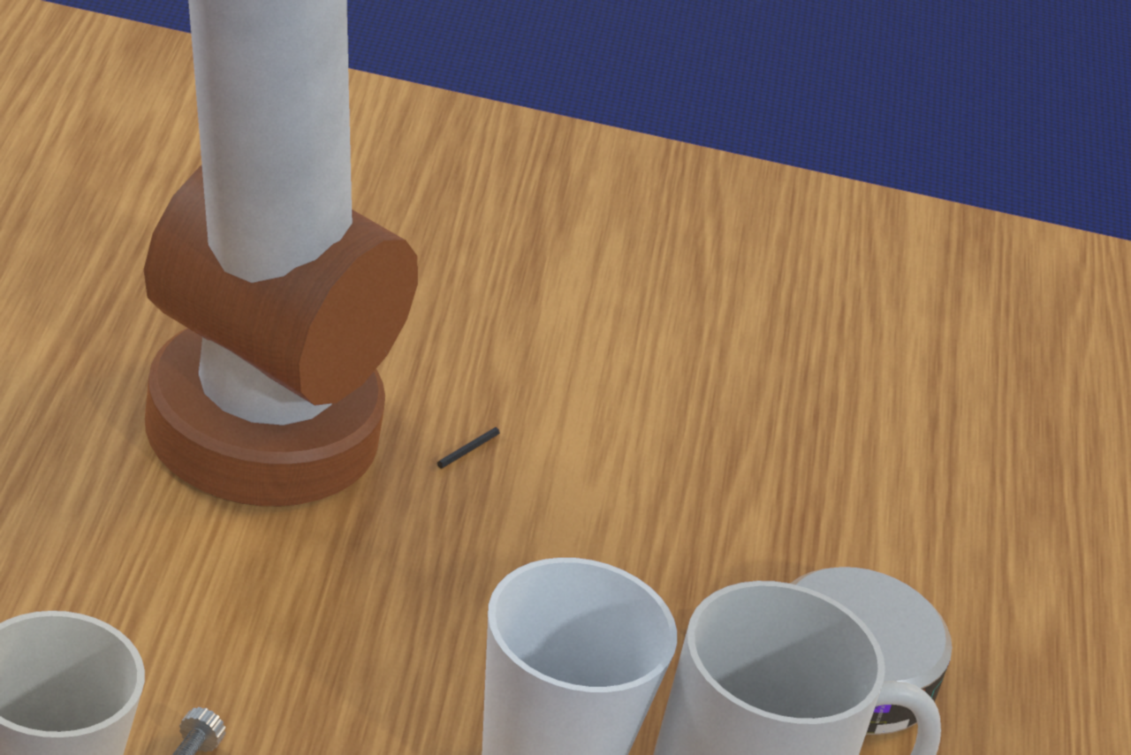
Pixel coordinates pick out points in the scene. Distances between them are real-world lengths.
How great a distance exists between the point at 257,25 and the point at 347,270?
0.150 metres

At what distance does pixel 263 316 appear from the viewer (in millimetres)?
1239

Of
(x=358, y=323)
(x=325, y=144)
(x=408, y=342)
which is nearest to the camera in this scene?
(x=325, y=144)

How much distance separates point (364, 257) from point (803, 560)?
0.278m

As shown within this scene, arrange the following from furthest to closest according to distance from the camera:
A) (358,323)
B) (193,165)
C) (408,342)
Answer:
(193,165), (408,342), (358,323)

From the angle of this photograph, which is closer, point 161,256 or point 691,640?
point 691,640

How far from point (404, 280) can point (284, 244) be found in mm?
83

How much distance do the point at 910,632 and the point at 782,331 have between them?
27.6 centimetres

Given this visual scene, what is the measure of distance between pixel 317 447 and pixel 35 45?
424mm

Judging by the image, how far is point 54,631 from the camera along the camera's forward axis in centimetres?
110.8

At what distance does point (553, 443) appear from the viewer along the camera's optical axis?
4.520 feet

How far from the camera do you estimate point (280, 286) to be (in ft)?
4.048

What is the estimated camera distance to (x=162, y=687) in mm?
1196

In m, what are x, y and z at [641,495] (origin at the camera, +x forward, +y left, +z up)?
(1.357, -0.038, -0.060)

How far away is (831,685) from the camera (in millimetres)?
1163

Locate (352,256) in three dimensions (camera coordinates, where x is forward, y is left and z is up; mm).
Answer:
(1233, 98, 56)

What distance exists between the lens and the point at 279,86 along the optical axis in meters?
1.148

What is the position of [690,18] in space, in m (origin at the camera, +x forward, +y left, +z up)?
(3.451, -0.162, 0.464)

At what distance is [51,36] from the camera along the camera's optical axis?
159.7cm

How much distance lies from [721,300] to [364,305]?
30.3 centimetres

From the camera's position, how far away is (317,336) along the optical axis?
1237 mm

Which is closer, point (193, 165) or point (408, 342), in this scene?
point (408, 342)
